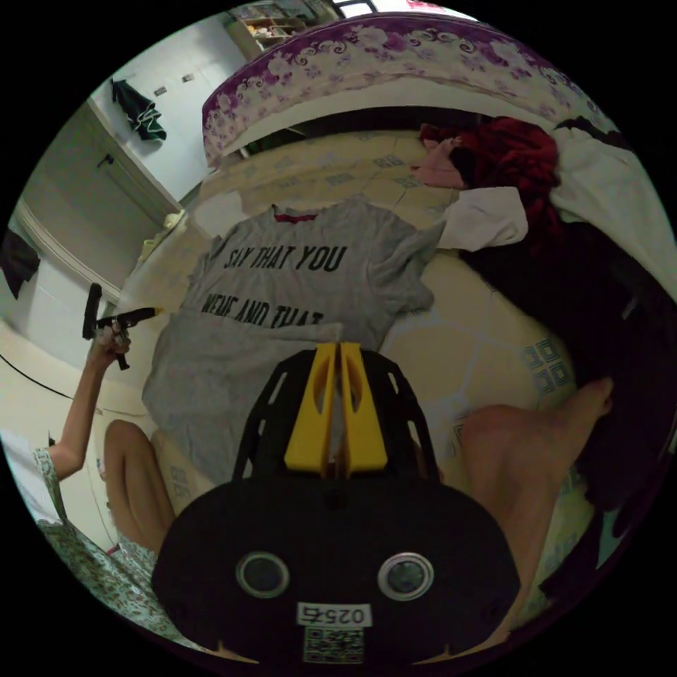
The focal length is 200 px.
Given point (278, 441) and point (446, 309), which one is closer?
point (278, 441)

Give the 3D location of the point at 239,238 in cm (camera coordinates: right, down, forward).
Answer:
(-30.1, -32.4, 49.8)

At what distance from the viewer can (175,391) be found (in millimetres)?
336

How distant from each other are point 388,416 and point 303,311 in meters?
0.27

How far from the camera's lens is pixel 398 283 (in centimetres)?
27.8

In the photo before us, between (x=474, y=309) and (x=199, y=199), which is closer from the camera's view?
(x=474, y=309)

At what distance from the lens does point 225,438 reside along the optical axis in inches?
10.74

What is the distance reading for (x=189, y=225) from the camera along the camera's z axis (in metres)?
0.82

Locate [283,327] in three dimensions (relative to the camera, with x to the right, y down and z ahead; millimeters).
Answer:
(-91, -30, 314)

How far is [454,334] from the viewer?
0.24 metres

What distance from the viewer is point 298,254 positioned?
1.245 feet

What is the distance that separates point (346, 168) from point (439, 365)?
0.59 meters

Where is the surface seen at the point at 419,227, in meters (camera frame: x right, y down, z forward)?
(0.156, -0.230, 0.325)

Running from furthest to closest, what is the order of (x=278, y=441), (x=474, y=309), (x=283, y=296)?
(x=283, y=296), (x=474, y=309), (x=278, y=441)

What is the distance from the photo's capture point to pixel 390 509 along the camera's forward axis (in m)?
0.04

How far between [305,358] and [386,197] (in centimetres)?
47.0

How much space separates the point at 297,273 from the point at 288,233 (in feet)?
0.52

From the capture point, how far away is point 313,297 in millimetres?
322

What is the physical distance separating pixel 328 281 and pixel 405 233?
172 millimetres

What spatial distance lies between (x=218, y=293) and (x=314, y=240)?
26.2 centimetres

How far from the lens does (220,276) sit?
447 millimetres

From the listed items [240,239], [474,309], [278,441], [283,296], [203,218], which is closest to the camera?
[278,441]
